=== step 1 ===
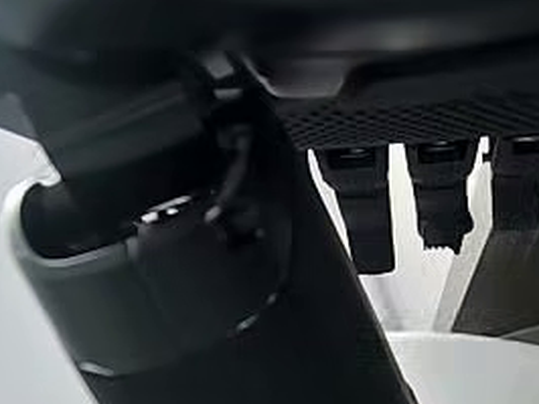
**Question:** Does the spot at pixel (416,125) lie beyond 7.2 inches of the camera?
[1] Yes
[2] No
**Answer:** [2]

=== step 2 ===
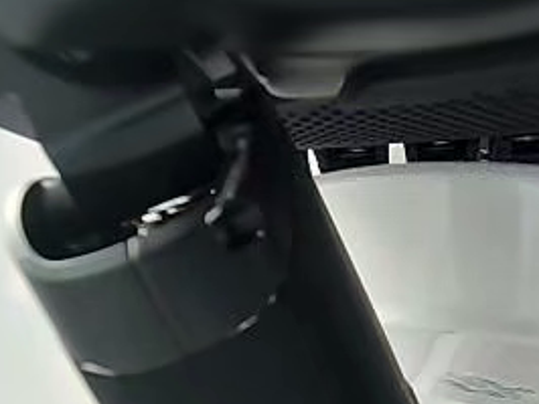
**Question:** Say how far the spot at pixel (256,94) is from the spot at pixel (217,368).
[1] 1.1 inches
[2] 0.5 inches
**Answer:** [1]

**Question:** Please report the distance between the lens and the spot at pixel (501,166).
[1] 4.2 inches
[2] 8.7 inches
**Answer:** [1]

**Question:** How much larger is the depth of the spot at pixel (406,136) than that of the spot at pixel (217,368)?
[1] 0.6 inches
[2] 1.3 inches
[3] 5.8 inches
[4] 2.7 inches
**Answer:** [2]

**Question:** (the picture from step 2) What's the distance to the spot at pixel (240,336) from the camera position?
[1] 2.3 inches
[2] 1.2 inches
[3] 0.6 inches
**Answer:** [1]

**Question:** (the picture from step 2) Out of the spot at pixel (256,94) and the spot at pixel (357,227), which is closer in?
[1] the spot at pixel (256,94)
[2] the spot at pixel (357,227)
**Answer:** [1]

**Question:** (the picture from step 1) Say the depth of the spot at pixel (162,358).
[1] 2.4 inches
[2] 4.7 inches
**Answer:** [1]

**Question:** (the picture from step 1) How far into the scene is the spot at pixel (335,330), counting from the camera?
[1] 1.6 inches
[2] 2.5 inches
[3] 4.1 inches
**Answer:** [2]

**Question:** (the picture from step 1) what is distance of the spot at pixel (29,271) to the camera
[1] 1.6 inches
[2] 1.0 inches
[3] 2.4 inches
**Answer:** [3]

